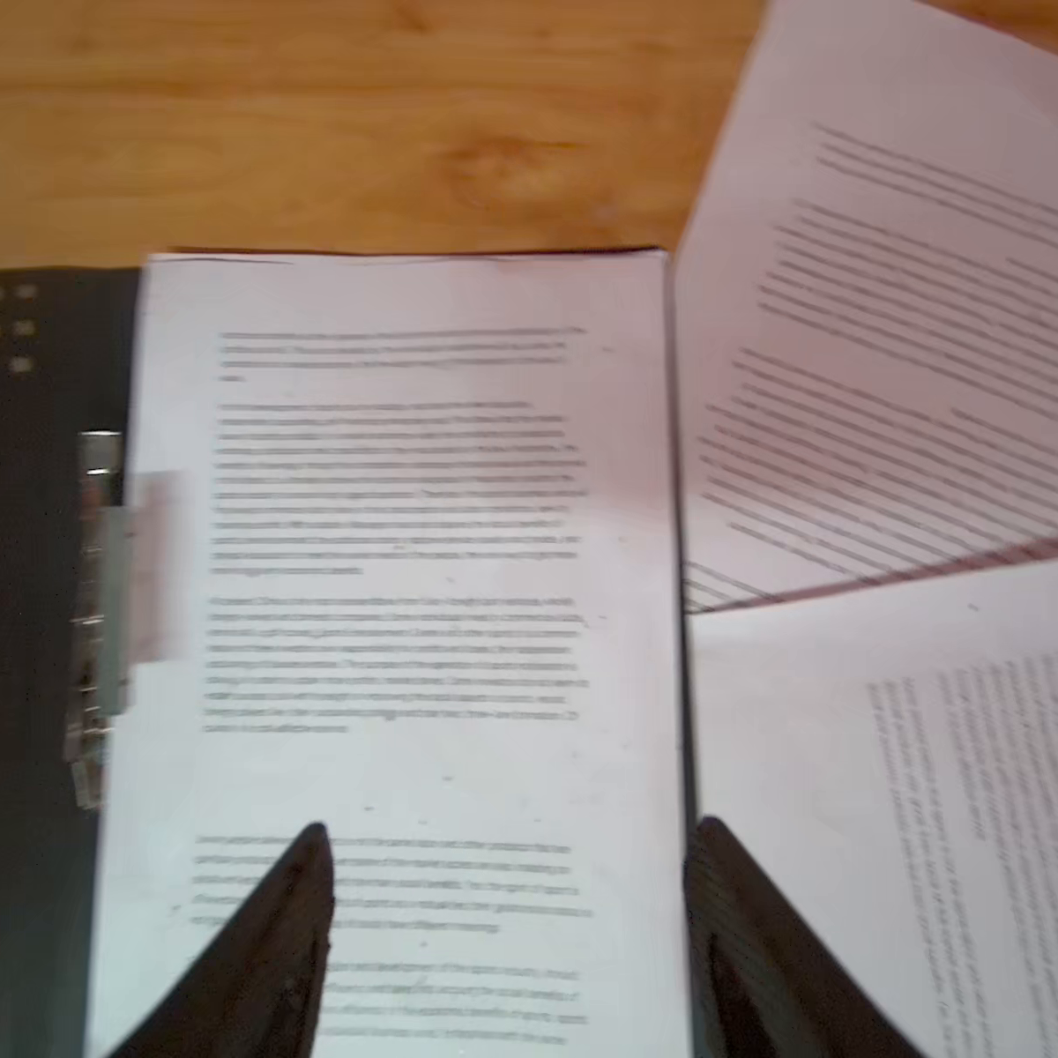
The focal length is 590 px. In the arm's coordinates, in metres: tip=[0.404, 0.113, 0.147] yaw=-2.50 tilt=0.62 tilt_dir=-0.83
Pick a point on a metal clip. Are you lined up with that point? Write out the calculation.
Metal clip: pixel (95, 670)
Spot straight below the gripper: (532, 712)
Error right in the image: about -0.168 m
Error up in the image: about 0.014 m
Image right, in the arm's axes = (cos(yaw), sin(yaw)) = (cos(-2.50), sin(-2.50)) = (-0.801, -0.598)
Image up, in the arm's axes = (-sin(yaw), cos(yaw)) = (0.598, -0.801)
Move = error right * image right + error up * image up = -0.168 * (-0.801, -0.598) + 0.014 * (0.598, -0.801) = (0.143, 0.089) m
Goal = tip + move = (0.404, 0.113) + (0.143, 0.089) = (0.547, 0.202) m
Length of the move = sqrt(0.143^2 + 0.089^2) = 0.168 m
Lined up (within 0.02 m)? 0.168 >= 0.02, so no
